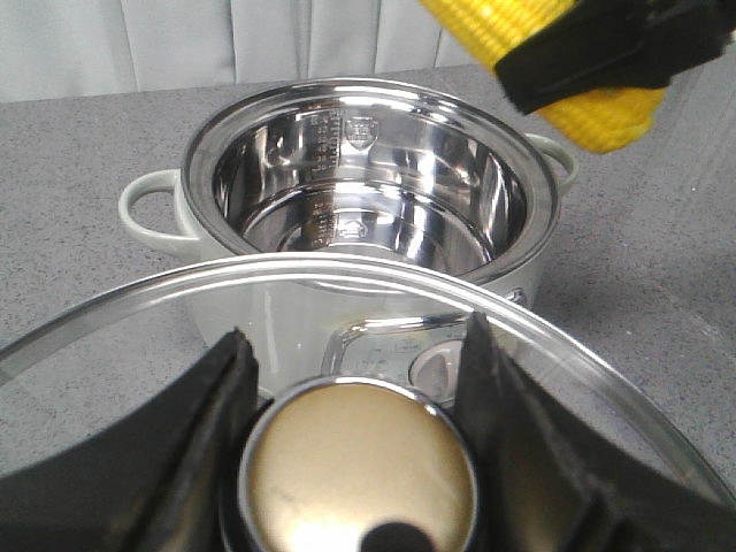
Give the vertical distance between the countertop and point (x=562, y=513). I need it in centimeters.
25.7
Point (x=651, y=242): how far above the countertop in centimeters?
0.0
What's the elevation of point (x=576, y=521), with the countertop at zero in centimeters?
26.0
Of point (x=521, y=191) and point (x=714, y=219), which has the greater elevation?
point (x=521, y=191)
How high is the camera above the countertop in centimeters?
33.1
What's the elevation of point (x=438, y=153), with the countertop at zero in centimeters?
9.9
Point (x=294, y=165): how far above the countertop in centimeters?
8.2
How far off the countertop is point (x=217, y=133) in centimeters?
13.1
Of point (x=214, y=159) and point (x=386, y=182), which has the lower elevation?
point (x=386, y=182)
